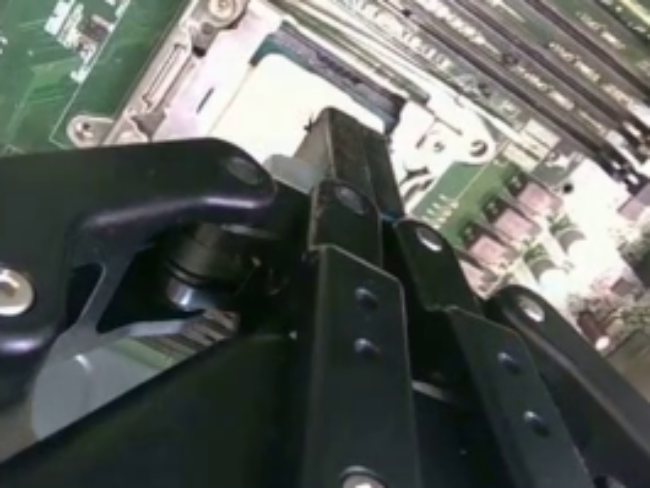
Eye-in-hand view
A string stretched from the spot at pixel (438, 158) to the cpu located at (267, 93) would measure 5.3 cm.
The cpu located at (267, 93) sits 18.6 cm from the camera.
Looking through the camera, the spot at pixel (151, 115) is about 18.9 cm away.
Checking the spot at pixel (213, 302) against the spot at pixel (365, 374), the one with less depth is the spot at pixel (365, 374).
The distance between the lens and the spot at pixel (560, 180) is 21.7 cm.
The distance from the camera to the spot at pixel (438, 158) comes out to 20.5 cm.
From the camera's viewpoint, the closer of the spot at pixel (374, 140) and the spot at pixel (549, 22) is the spot at pixel (374, 140).
